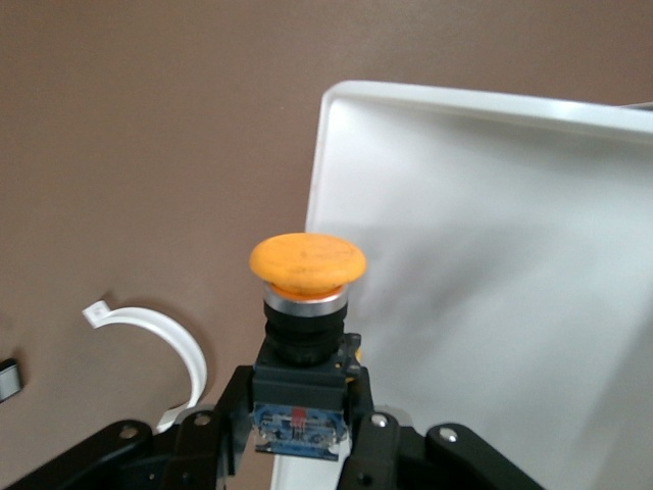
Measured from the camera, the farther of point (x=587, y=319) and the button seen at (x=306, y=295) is point (x=587, y=319).
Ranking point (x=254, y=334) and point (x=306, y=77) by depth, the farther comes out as point (x=254, y=334).
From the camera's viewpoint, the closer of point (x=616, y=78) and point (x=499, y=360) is point (x=499, y=360).
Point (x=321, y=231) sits 19 centimeters from the camera.
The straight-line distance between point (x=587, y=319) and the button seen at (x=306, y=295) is 13 centimeters.
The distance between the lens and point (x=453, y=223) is 17 centimeters.
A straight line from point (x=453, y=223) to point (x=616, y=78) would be 28 centimeters long.
